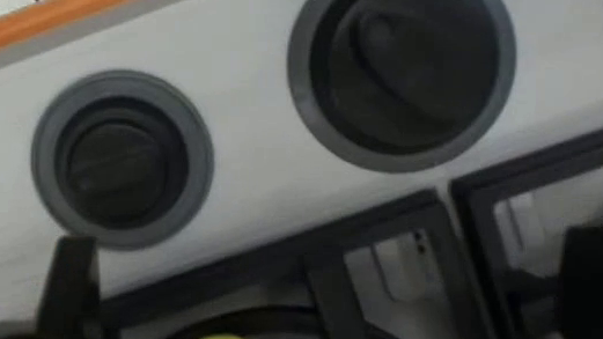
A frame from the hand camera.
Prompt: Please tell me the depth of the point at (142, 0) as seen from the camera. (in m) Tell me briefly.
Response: The estimated depth of the point at (142, 0) from the camera is 0.231 m.

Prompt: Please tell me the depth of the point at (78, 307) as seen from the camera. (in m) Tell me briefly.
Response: The estimated depth of the point at (78, 307) from the camera is 0.124 m.

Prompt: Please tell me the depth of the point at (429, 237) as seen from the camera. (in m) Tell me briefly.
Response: The estimated depth of the point at (429, 237) from the camera is 0.236 m.

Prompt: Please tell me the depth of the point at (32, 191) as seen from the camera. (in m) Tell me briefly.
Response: The estimated depth of the point at (32, 191) from the camera is 0.227 m.

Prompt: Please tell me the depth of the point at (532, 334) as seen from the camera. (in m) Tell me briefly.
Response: The estimated depth of the point at (532, 334) from the camera is 0.230 m.

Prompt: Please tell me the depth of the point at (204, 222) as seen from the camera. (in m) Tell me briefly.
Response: The estimated depth of the point at (204, 222) from the camera is 0.234 m.

